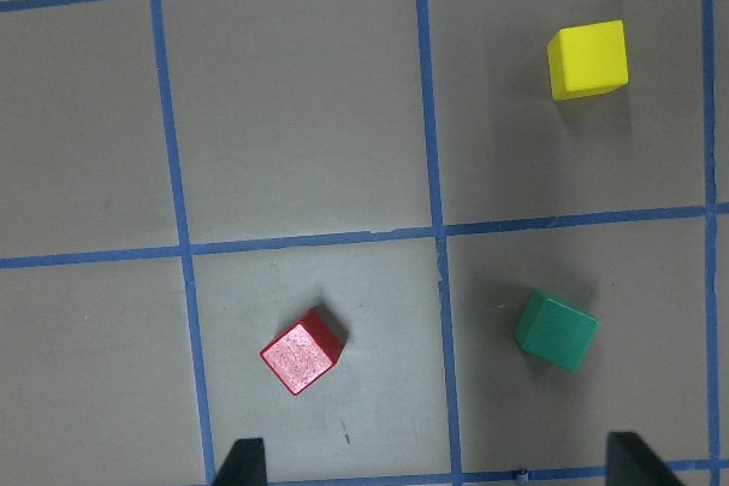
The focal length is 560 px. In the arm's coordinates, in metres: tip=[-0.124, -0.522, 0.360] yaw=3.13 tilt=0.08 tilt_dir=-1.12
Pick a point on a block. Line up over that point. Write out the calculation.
Block: at (586, 53)
Going straight down, the gripper lands at: (419, 293)
Gap right in the picture ~ 0.134 m
Gap up in the picture ~ 0.197 m
Picture right, in the arm's axes = (cos(yaw), sin(yaw)) = (cos(3.13), sin(3.13)) = (-1.000, 0.012)
Picture up, in the arm's axes = (-sin(yaw), cos(yaw)) = (-0.012, -1.000)
Move = gap right * picture right + gap up * picture up = 0.134 * (-1.000, 0.012) + 0.197 * (-0.012, -1.000) = (-0.136, -0.195) m
New position = tip + move = (-0.124, -0.522) + (-0.136, -0.195) = (-0.260, -0.717) m
Distance to move = sqrt((-0.136)**2 + (-0.195)**2) = 0.238 m
Lined up to begin with (within 0.02 m)? 0.238 >= 0.02, so no
